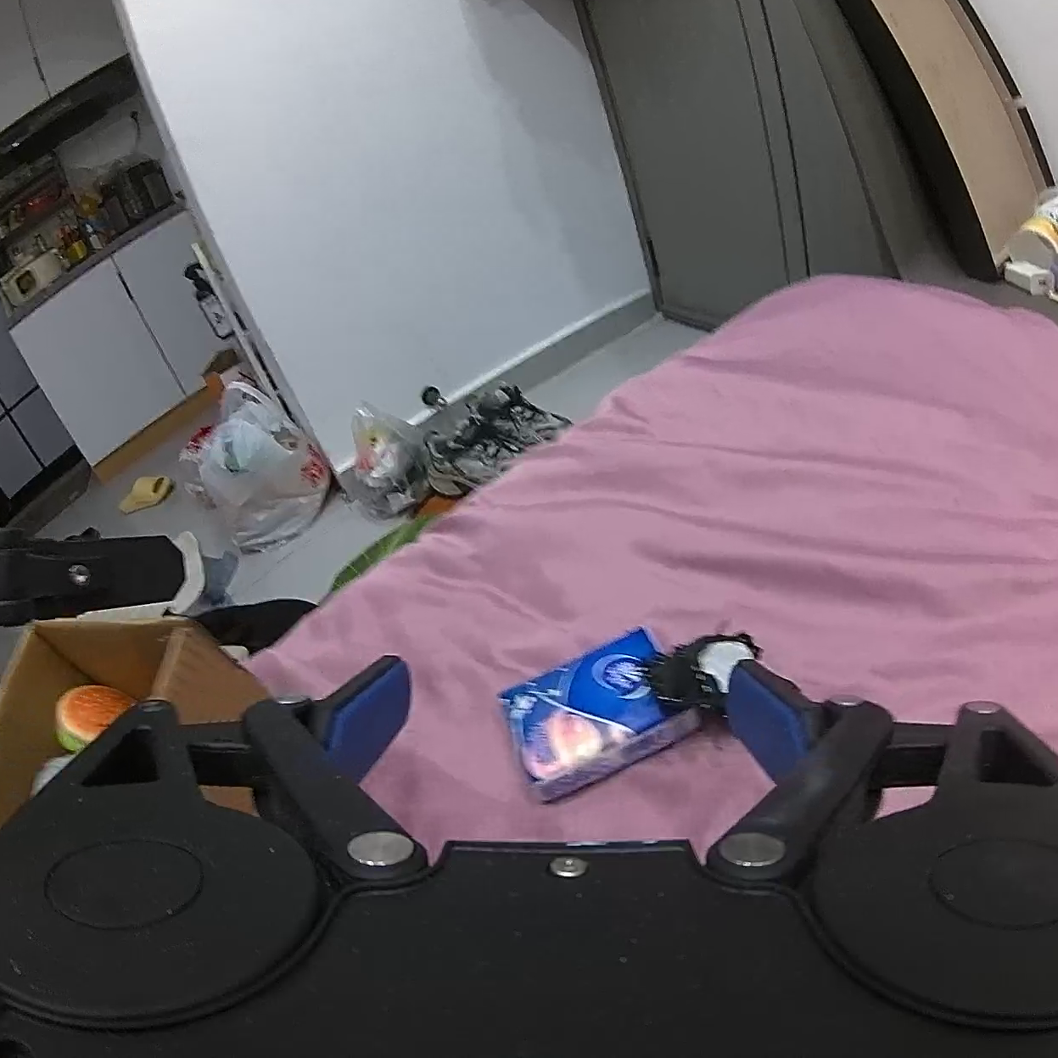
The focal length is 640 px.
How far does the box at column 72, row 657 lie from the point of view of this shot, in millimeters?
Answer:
It's 291 mm away.
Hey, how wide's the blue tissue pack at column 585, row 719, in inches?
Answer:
Around 2.4 in, I'd say.
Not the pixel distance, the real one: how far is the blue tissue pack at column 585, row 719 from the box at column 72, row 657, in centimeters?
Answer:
I'd say 31.1 cm.
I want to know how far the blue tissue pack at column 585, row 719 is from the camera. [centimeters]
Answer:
Close to 24.3 cm.
